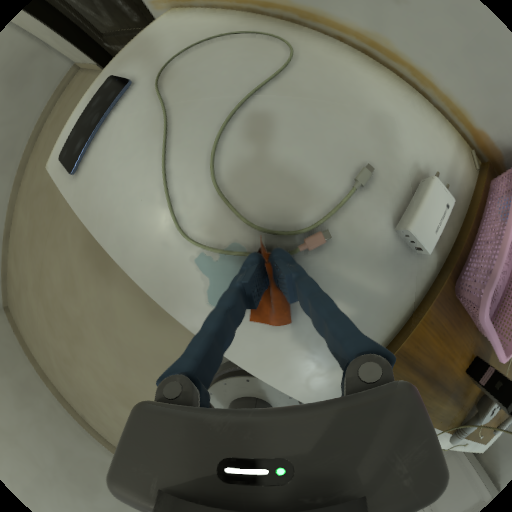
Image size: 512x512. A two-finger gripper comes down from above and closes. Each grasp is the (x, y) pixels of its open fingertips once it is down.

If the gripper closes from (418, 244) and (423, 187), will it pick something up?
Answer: No

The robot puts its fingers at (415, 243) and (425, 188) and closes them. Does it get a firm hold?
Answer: No

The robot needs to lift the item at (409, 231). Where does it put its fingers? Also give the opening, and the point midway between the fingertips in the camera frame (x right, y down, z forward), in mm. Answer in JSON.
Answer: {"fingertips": [[392, 194], [443, 236]], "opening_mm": 80, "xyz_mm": [162, -39, 153]}

